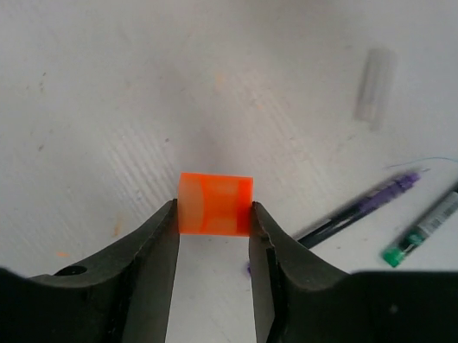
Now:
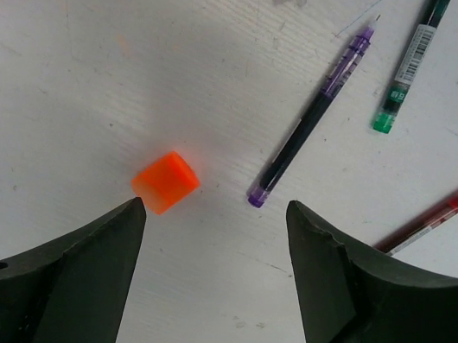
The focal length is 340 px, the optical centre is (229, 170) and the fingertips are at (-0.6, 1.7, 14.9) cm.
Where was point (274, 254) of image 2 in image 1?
[240, 333]
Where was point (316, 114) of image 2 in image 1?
[344, 222]
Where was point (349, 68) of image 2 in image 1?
[388, 198]
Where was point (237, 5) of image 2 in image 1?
[324, 104]
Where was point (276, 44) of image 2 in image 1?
[339, 149]
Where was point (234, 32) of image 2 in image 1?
[312, 123]
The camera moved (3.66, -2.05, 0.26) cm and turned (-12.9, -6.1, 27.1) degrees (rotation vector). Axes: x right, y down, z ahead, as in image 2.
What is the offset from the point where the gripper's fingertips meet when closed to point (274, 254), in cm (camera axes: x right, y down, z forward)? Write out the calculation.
Match in image 1: (240, 333)
Lens distortion: small
With the camera's turn undone = (240, 333) rotated by (12.9, 6.1, -27.1) degrees = (326, 222)
Disparity in x = 326 - 274 = 52 px
Pixels from centre = 326 - 229 = 97 px
Depth = (focal length * move right - pixels from centre * move ahead) / disparity = (340 * 3.66 - 97 * 0.26) / 52 = (1244.4 - 25.22) / 52 = 1219.18 / 52 = 23.4 cm
Right of the camera = (x - centre x) * depth / focal length = (274 - 229) * 23.4 / 340 = 3.1 cm
Down from the camera = (y - centre y) * depth / focal length = (254 - 170) * 23.4 / 340 = 5.8 cm
Offset = (right, down, depth) - fingertips = (3.1, 5.8, 23.4) - (-0.6, 1.7, 14.9) = (3.7, 4.1, 8.5) cm
Between the fingers? no
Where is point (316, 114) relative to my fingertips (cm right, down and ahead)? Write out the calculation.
Match in image 1: (344, 222)
Lens distortion: small
With the camera's turn undone = (344, 222) rotated by (12.9, 6.1, -27.1) degrees = (380, 78)
Disparity in x = 380 - 316 = 64 px
Pixels from centre = 380 - 229 = 151 px
Depth = (focal length * move right - pixels from centre * move ahead) / disparity = (340 * 3.66 - 151 * 0.26) / 64 = (1244.4 - 39.26) / 64 = 1205.14 / 64 = 18.8 cm
Right of the camera = (x - centre x) * depth / focal length = (316 - 229) * 18.8 / 340 = 4.8 cm
Down from the camera = (y - centre y) * depth / focal length = (114 - 170) * 18.8 / 340 = -3.1 cm
Offset = (right, down, depth) - fingertips = (4.8, -3.1, 18.8) - (-0.6, 1.7, 14.9) = (5.4, -4.8, 3.9) cm
Between the fingers? no
